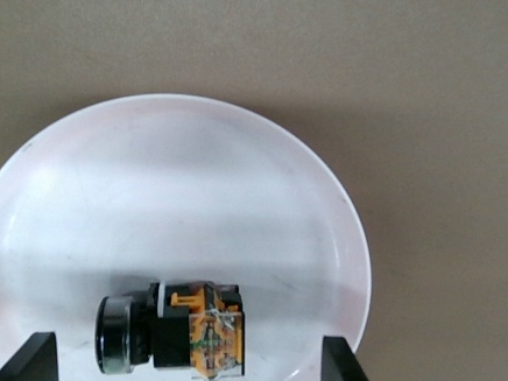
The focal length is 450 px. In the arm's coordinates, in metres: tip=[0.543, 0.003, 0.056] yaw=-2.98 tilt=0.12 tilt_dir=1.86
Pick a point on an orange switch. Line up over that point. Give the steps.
Orange switch: pixel (173, 340)
Going straight down, the gripper lands at: (197, 278)
Offset right in the picture ≈ -0.011 m
Offset up in the picture ≈ -0.018 m
Picture right, in the arm's axes = (cos(yaw), sin(yaw)) = (cos(-2.98), sin(-2.98)) = (-0.987, -0.161)
Picture up, in the arm's axes = (-sin(yaw), cos(yaw)) = (0.161, -0.987)
Move = offset right × picture right + offset up × picture up = -0.011 × (-0.987, -0.161) + (-0.018) × (0.161, -0.987) = (0.008, 0.020) m
Target = tip + move = (0.543, 0.003) + (0.008, 0.020) = (0.551, 0.023) m
Distance to move = √(0.008² + 0.020²) = 0.022 m
Lined up already (within 0.02 m)? 0.022 ≥ 0.02, so no
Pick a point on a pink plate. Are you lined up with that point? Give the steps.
Pink plate: pixel (163, 181)
Going straight down, the gripper lands at: (197, 278)
Offset right in the picture ≈ -0.014 m
Offset up in the picture ≈ 0.048 m
Picture right, in the arm's axes = (cos(yaw), sin(yaw)) = (cos(-2.98), sin(-2.98)) = (-0.987, -0.161)
Picture up, in the arm's axes = (-sin(yaw), cos(yaw)) = (0.161, -0.987)
Move = offset right × picture right + offset up × picture up = -0.014 × (-0.987, -0.161) + 0.048 × (0.161, -0.987) = (0.022, -0.045) m
Target = tip + move = (0.543, 0.003) + (0.022, -0.045) = (0.565, -0.042) m
Distance to move = √(0.022² + (-0.045)²) = 0.050 m
Lined up (within 0.02 m)? 0.050 ≥ 0.02, so no
